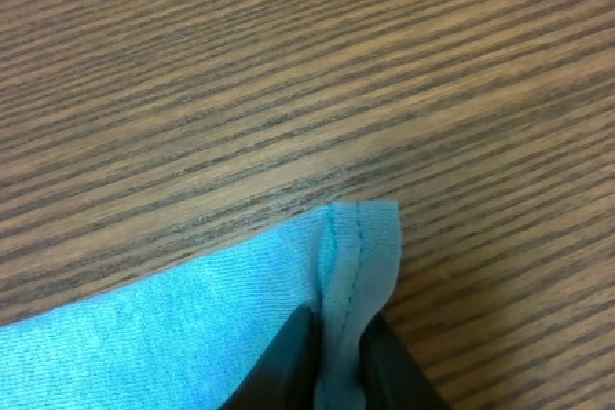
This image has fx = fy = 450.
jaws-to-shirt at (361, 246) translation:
Right 0.6cm, then up 1.3cm, then forward 1.2cm
